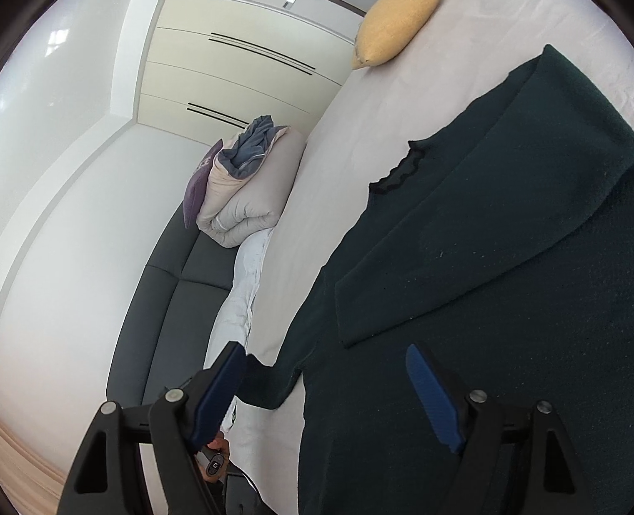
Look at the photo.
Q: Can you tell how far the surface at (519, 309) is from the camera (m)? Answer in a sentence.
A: The distance between the camera and the surface at (519, 309) comes out to 0.12 m.
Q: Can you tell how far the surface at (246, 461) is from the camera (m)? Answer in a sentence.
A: The distance between the camera and the surface at (246, 461) comes out to 0.51 m.
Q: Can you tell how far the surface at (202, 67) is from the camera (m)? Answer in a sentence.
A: The distance between the camera and the surface at (202, 67) comes out to 1.70 m.
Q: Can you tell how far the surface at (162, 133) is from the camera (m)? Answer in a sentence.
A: The distance between the camera and the surface at (162, 133) comes out to 2.16 m.
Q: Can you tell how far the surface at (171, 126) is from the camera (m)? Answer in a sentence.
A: The distance between the camera and the surface at (171, 126) comes out to 2.14 m.
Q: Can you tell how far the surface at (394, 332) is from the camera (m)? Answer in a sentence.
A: The distance between the camera and the surface at (394, 332) comes out to 0.22 m.
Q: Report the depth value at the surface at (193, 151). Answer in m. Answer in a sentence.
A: The z-distance from the camera to the surface at (193, 151) is 2.25 m.
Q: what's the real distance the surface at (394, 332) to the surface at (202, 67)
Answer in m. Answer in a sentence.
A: The direct distance between the surface at (394, 332) and the surface at (202, 67) works out to 2.63 m.
